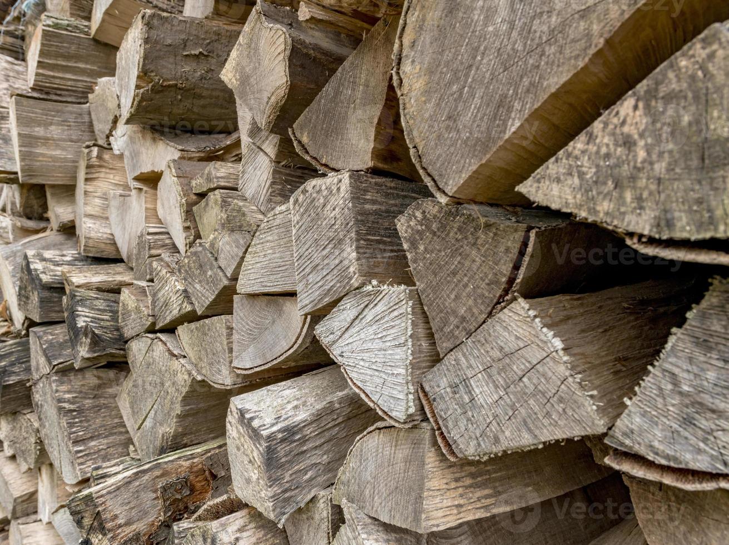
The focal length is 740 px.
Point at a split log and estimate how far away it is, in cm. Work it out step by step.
Location: (447, 484)
Opposite edges: (336, 484), (607, 472)
Size in the image = √((607 − 336)² + (484 − 472)²) = 271 px
Physical size ≈ 24.0 cm
Depth = focal length × physical size ÷ size in the image = 740 × 24.0 ÷ 271 = 65.5 cm
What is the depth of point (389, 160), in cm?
72.3
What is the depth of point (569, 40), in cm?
49.9
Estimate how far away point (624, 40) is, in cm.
48.9
